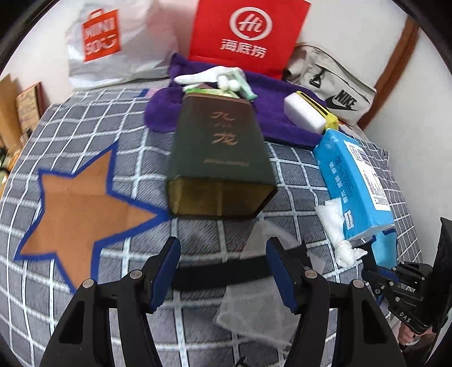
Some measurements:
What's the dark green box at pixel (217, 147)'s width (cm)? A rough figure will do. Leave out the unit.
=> 7
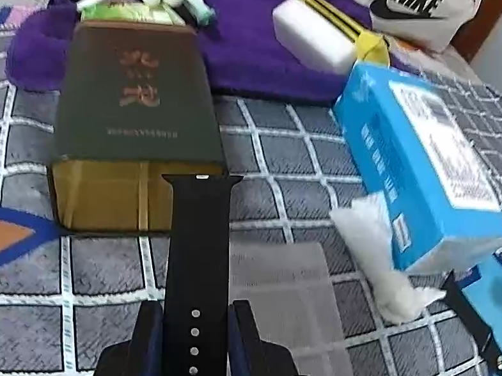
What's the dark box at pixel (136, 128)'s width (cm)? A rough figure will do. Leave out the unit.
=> 7
